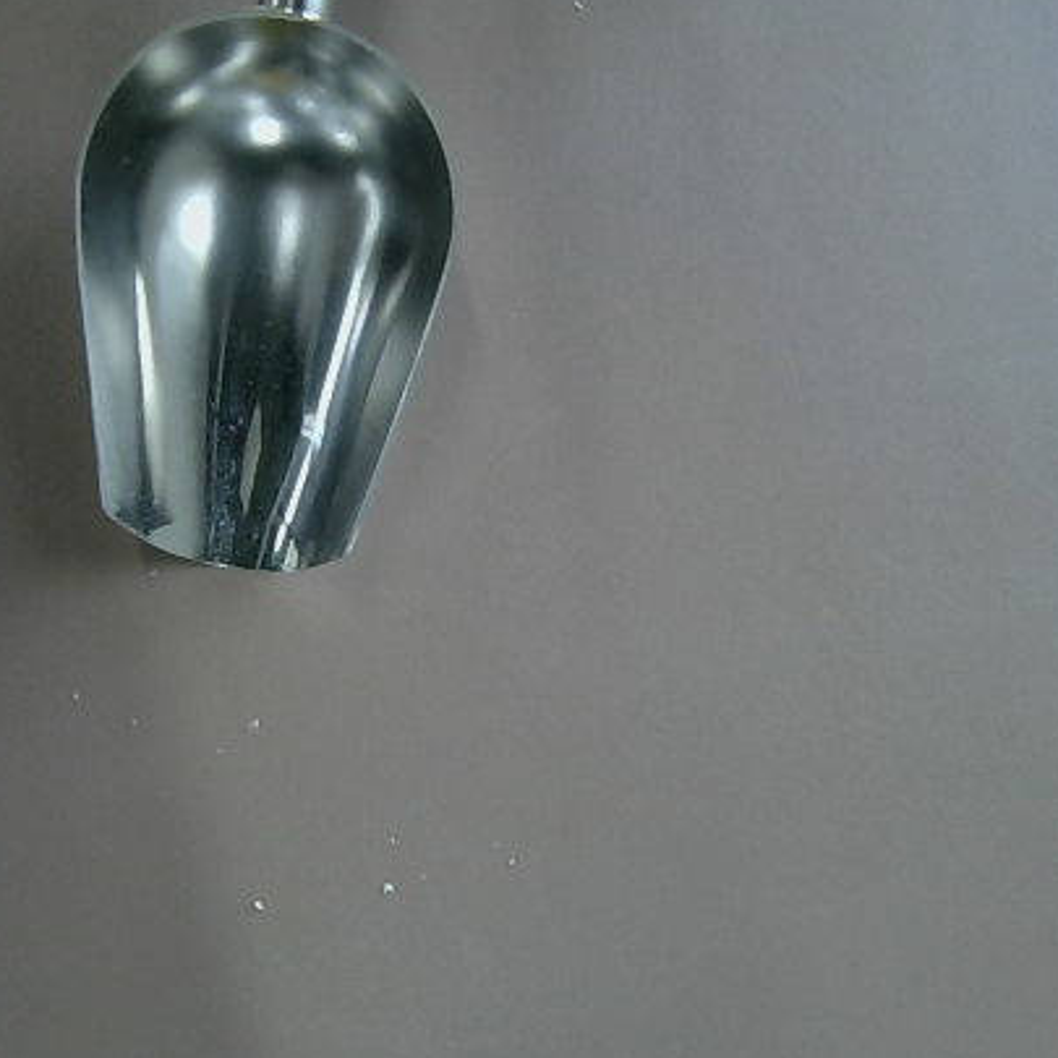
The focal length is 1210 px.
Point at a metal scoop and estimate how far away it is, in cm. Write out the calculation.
Location: (265, 296)
Edges: (79, 257), (448, 257)
Size in pixels = 448 − 79 = 369 px
Actual size ≈ 9.5 cm
Distance from the camera = focal length × actual size / size in pixels = 1210 × 9.5 / 369 = 31.2 cm
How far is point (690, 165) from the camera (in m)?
0.347
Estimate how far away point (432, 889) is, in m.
0.365
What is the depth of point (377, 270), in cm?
31.8
